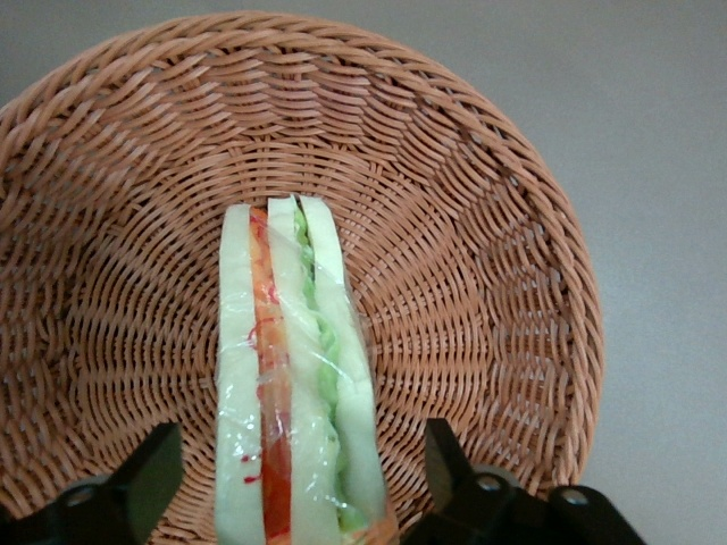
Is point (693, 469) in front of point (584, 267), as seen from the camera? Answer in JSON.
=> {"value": false}
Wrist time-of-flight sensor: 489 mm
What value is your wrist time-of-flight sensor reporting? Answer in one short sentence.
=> My wrist time-of-flight sensor is reporting 489 mm.
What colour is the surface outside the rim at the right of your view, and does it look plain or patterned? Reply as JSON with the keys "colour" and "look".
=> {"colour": "grey", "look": "plain"}
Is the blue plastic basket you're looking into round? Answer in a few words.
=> It's round, but brown and woven.
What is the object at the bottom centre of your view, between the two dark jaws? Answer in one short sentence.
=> It is a sandwich in clear plastic wrap.
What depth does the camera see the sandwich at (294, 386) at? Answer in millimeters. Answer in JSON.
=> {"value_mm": 134}
